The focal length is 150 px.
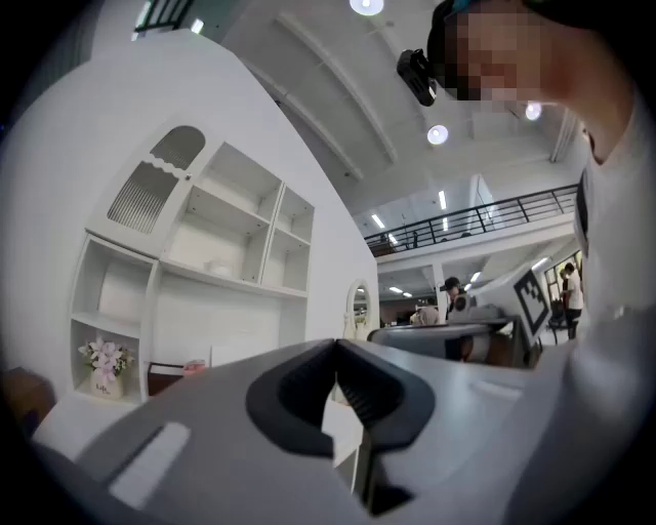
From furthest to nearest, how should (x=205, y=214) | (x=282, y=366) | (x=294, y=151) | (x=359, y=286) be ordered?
(x=359, y=286) > (x=294, y=151) > (x=205, y=214) > (x=282, y=366)

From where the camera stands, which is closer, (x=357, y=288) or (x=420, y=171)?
(x=357, y=288)

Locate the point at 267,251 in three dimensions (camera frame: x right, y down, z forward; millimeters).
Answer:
(-307, -46, 704)

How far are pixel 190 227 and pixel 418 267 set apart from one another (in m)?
4.268

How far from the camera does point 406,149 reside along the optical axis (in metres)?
3.773

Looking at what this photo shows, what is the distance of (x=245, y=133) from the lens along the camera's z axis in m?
0.930

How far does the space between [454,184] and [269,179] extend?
603.2 cm

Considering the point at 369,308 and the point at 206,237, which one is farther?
the point at 369,308

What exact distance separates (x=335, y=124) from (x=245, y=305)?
4.951m

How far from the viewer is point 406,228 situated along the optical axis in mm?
4597

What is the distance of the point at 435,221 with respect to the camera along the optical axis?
13.635ft

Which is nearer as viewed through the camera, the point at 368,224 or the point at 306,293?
the point at 306,293

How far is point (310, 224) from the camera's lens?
102.7 cm

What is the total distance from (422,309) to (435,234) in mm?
2367

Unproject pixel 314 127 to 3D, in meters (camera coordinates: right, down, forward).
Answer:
(-0.492, -3.813, 3.583)

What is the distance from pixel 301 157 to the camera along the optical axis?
4.928 feet

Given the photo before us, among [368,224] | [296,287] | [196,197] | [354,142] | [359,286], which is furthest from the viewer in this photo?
[368,224]

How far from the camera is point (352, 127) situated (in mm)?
3550

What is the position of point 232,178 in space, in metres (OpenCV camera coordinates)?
(-0.613, -0.510, 0.793)

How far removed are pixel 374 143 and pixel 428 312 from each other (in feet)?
16.000

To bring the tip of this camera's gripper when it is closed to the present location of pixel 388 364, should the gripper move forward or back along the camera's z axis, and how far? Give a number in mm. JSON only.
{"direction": "back", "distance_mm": 49}

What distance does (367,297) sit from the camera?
1.990 metres

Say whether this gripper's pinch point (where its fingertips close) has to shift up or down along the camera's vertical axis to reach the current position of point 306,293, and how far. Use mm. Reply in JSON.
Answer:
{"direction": "down", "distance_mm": 129}

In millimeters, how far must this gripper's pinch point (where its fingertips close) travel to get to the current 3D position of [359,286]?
1790

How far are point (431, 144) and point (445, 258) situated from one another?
3.344 meters

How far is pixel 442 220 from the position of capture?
4.028 m

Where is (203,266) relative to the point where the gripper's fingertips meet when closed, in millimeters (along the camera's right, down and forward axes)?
(-651, -29, 537)
